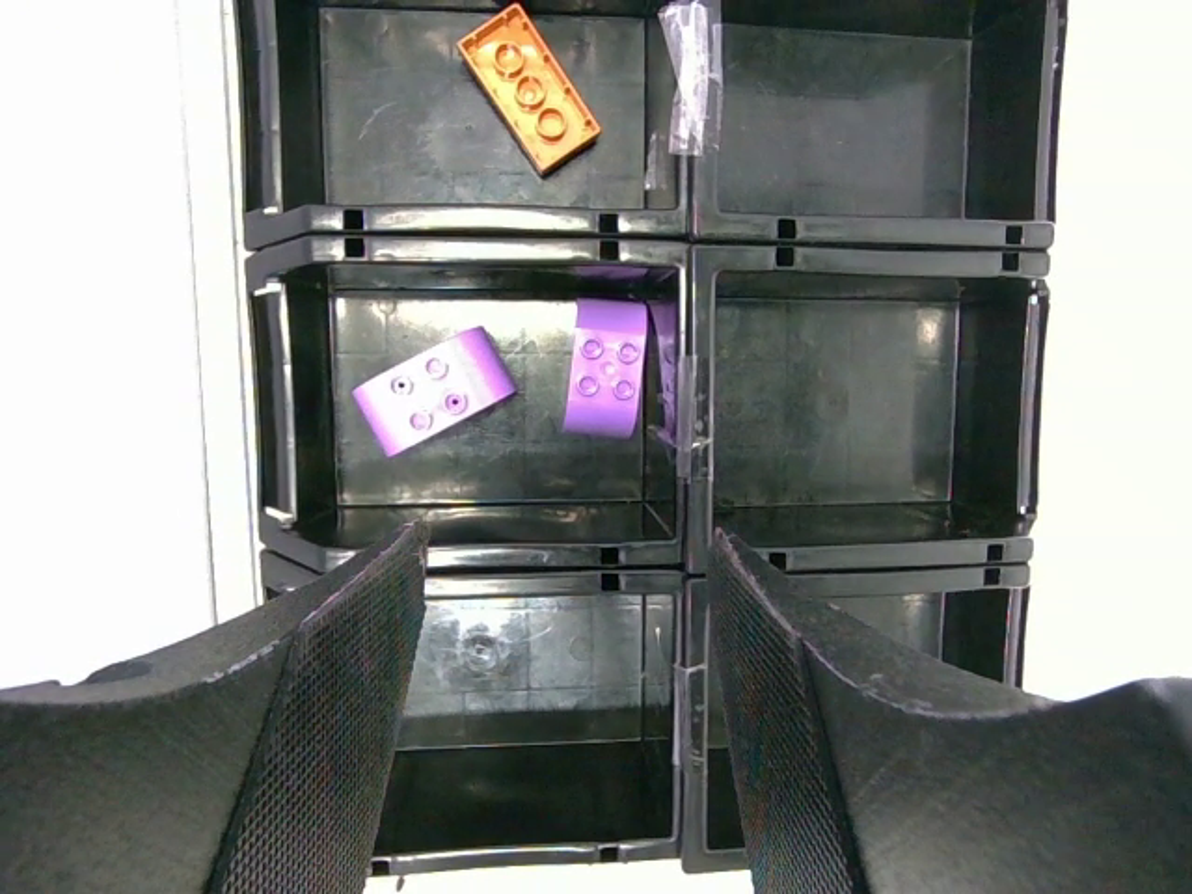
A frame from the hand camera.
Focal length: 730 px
estimated width of the purple brick located at (423, 395): 31 millimetres
depth at the orange brick located at (531, 92): 315 millimetres
the purple brick located at (423, 395) len: 58 millimetres
